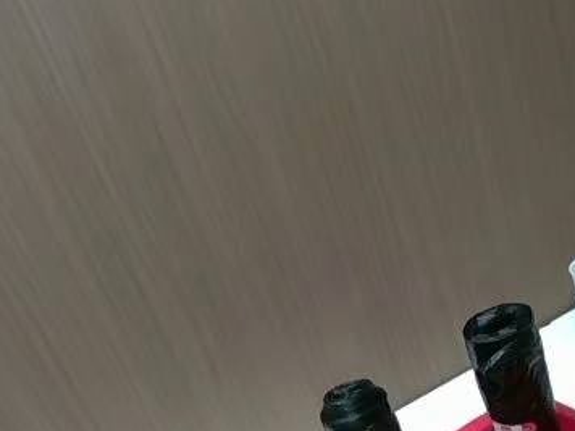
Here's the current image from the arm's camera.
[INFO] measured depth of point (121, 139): 51.7cm
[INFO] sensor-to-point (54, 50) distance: 49.7cm
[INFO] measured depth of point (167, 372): 54.5cm
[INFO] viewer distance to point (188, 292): 54.4cm
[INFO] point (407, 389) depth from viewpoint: 62.5cm
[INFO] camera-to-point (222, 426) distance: 56.5cm
